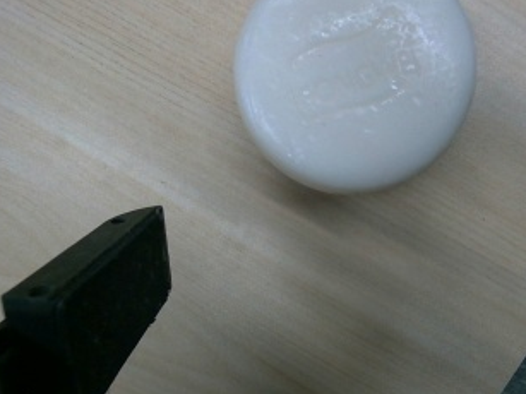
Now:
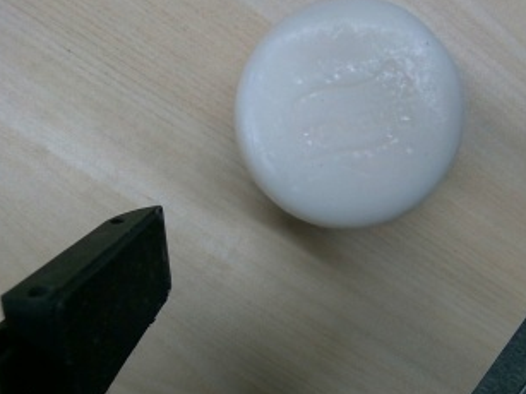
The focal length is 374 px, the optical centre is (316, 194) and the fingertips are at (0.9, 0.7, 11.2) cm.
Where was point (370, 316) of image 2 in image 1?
[395, 293]
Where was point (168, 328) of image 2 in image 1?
[189, 312]
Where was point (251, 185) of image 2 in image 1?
[262, 163]
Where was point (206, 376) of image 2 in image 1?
[230, 360]
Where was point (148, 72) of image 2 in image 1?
[155, 57]
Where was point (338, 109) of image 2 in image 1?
[338, 64]
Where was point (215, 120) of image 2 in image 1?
[222, 99]
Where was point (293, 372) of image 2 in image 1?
[318, 355]
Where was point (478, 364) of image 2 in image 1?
[519, 342]
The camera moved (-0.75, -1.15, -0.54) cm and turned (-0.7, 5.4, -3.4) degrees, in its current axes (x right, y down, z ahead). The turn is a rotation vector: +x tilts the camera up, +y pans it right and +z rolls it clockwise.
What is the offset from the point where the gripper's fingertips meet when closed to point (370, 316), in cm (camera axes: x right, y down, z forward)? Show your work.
In image 1: (395, 293)
Lens distortion: small
Without the rotation = (395, 293) rotated by (0.7, -5.4, 3.4) degrees = (353, 290)
Parallax in y = 290 − 316 = -26 px
Pixels from centre = 290 − 194 = 96 px
Depth = (focal length × move down − pixels from centre × move ahead) / parallax = (374 × (-1.15) − 96 × (-0.54)) / (-26) = (-430.1 − (-51.84)) / (-26) = -378.26 / (-26) = 14.5 cm
Right of the camera = (x − centre x) × depth / focal length = (370 − 316) × 14.5 / 374 = 2.1 cm
Down from the camera = (y − centre y) × depth / focal length = (316 − 194) × 14.5 / 374 = 4.7 cm
From the fingertips = (right, down, depth) − fingertips = (2.1, 4.7, 14.5) − (0.9, 0.7, 11.2) = (1.2, 4.0, 3.3) cm
Between the fingers? no
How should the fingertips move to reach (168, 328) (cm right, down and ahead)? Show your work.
In image 1: (189, 312)
Lens distortion: small
Without the rotation = (189, 312) rotated by (0.7, -5.4, 3.4) degrees = (142, 302)
Parallax in x = 142 − 168 = -26 px
Pixels from centre = 142 − 316 = -174 px
Depth = (focal length × move right − pixels from centre × move ahead) / parallax = (374 × (-0.75) − (-174) × (-0.54)) / (-26) = (-280.5 − 93.96) / (-26) = -374.46 / (-26) = 14.4 cm
Right of the camera = (x − centre x) × depth / focal length = (168 − 316) × 14.4 / 374 = -5.7 cm
Down from the camera = (y − centre y) × depth / focal length = (328 − 194) × 14.4 / 374 = 5.2 cm
From the fingertips = (right, down, depth) − fingertips = (-5.7, 5.2, 14.4) − (0.9, 0.7, 11.2) = (-6.6, 4.5, 3.2) cm
Between the fingers? no
